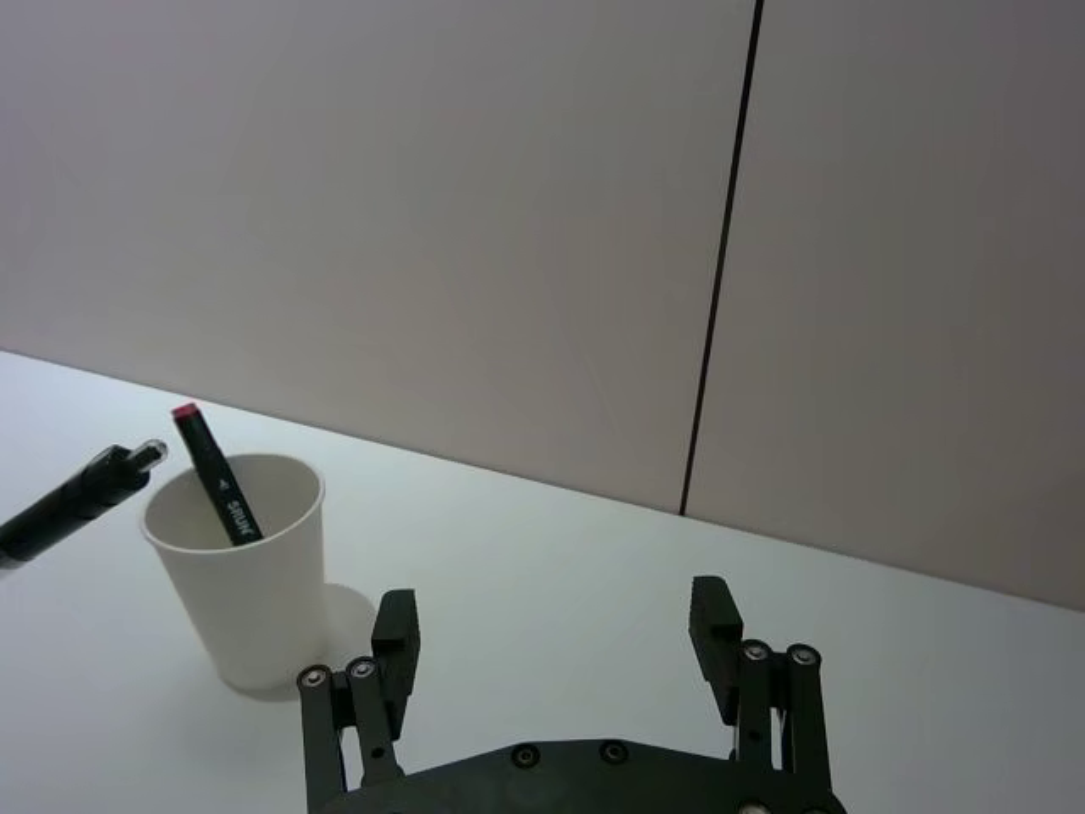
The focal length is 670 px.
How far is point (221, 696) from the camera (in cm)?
37.6
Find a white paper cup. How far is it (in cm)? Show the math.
Location: (255, 597)
Opposite edges: (170, 575), (322, 569)
Size in pixels = √((322 − 170)² + (575 − 569)²) = 152 px
Real size ≈ 7.4 cm
Distance = focal length × real size ÷ size in pixels = 670 × 7.4 ÷ 152 = 32.6 cm
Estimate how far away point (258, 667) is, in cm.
36.4
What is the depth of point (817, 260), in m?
0.404
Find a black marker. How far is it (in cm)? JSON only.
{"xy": [209, 462], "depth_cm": 36.4}
